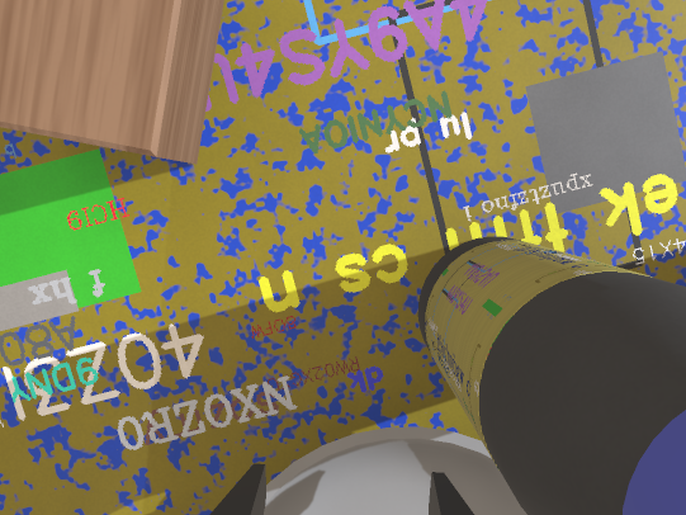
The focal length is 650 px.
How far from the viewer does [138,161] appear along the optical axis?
178 mm

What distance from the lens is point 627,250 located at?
0.183m

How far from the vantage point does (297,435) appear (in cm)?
18.7

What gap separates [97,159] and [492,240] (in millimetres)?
109

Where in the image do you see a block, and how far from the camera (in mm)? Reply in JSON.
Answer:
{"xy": [104, 50], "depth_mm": 134}

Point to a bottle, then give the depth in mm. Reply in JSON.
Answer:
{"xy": [600, 398], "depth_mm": 77}

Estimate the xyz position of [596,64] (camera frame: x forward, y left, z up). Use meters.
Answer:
(0.177, -0.069, 0.052)

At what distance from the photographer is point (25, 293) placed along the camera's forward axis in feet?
0.596

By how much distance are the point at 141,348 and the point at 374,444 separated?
70mm

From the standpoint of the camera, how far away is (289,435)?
0.187 meters

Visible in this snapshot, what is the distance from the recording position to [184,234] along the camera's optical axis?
18.1 cm

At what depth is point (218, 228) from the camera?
0.592ft

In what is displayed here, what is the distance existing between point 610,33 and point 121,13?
0.126 m

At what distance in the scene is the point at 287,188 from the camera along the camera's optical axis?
18.0 centimetres

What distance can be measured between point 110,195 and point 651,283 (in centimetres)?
14.0

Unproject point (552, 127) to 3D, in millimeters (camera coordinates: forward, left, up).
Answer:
(179, -57, 36)
